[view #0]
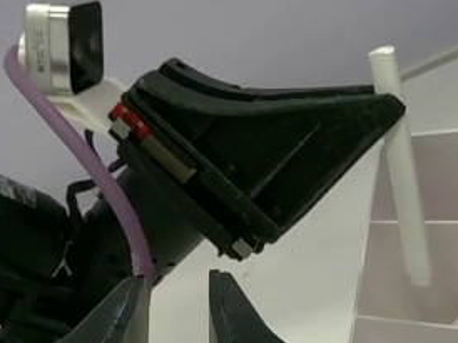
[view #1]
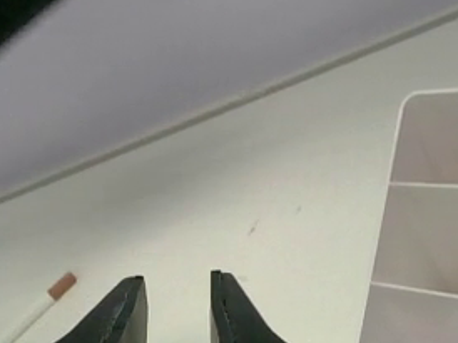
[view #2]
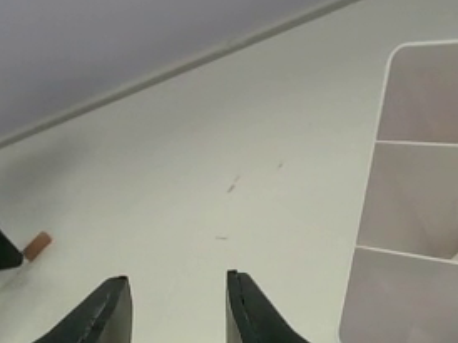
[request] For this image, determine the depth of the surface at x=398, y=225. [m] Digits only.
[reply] 0.36
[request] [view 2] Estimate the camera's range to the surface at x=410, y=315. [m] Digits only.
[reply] 0.34
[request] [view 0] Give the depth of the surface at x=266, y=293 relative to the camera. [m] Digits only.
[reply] 0.55
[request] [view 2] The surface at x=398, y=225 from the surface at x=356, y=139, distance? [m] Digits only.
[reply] 0.16
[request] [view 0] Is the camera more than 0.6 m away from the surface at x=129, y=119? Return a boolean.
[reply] False
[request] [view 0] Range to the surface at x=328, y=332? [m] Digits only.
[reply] 0.49
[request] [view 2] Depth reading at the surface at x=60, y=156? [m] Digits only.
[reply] 0.73
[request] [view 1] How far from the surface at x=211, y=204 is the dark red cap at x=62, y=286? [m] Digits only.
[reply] 0.17
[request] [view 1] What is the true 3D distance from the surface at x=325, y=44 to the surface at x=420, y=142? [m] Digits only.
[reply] 0.37
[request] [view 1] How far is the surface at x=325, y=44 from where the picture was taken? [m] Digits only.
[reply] 0.72
